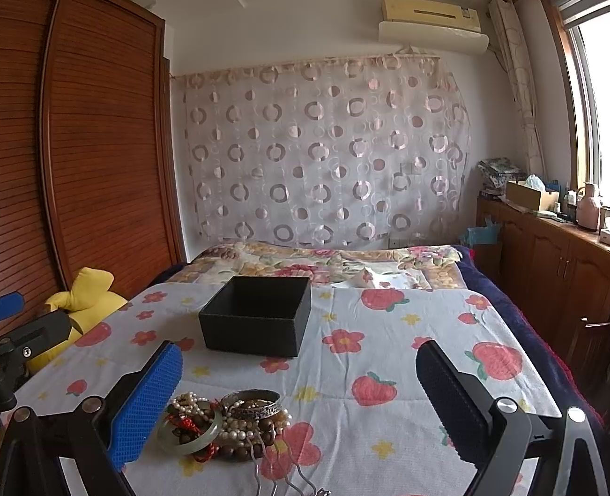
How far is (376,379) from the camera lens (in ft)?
0.955

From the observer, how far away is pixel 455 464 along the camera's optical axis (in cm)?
16.8

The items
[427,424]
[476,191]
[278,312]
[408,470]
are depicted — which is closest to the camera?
[408,470]

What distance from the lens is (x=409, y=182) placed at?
2.062 metres

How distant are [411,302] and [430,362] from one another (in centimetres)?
38.7

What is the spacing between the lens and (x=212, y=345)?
1.151ft

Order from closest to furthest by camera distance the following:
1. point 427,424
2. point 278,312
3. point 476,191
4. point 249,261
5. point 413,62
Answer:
point 427,424, point 278,312, point 249,261, point 413,62, point 476,191

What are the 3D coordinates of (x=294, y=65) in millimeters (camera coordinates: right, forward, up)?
(-74, 1916, 1413)

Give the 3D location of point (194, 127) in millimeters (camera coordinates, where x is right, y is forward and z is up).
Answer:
(-915, 2138, 1014)

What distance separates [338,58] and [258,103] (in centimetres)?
71.3

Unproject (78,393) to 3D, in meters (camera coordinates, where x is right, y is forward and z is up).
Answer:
(-0.290, 0.247, -0.181)

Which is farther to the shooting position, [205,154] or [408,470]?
[205,154]

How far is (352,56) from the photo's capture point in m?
1.841

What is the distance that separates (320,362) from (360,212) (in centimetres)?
195.6

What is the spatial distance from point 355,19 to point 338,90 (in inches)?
26.61

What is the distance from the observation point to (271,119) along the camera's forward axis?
2.064 metres

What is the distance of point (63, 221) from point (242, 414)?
3.056 feet

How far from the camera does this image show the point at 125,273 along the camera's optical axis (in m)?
1.050

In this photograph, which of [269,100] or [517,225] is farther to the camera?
[269,100]

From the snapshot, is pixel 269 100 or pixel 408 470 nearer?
pixel 408 470

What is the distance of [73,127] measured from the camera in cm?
70.7

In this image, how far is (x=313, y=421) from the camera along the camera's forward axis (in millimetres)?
241

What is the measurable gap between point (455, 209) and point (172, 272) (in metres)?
2.017
